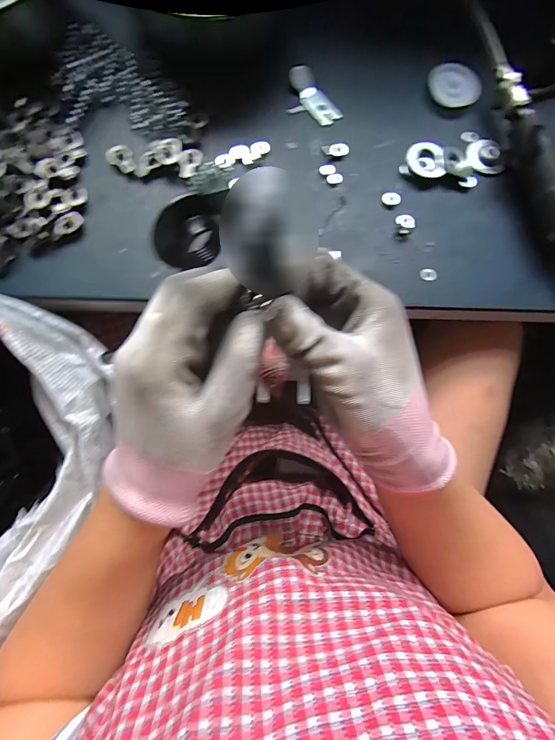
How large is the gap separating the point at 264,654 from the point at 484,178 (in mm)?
452

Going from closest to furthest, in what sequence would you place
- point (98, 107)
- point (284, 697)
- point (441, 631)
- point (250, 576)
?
1. point (284, 697)
2. point (441, 631)
3. point (250, 576)
4. point (98, 107)

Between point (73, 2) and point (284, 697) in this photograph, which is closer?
point (284, 697)

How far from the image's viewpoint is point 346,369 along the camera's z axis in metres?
0.174

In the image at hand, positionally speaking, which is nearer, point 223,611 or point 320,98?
point 223,611

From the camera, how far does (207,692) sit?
0.168 meters

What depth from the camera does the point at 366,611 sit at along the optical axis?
8.25 inches

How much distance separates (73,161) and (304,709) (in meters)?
0.429

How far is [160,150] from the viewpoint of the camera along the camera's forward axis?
12.94 inches

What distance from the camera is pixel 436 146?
1.193ft

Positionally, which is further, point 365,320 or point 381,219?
point 381,219

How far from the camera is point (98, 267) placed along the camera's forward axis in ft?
1.088

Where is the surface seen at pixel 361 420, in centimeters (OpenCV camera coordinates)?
(4.4, 2.6, 18.5)

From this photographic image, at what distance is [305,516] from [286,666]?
173 millimetres

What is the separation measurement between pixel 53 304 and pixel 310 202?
261mm

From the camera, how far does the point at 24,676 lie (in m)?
0.227

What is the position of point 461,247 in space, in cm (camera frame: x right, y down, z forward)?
(18.6, -12.4, 36.0)

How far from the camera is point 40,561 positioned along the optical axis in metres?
0.275

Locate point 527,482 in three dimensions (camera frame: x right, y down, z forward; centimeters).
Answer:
(33.0, 14.8, 47.0)

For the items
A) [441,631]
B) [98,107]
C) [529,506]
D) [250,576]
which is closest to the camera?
[441,631]

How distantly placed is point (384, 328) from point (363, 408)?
45 mm

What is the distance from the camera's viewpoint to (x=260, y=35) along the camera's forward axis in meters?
0.335

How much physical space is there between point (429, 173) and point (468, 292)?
0.422 feet
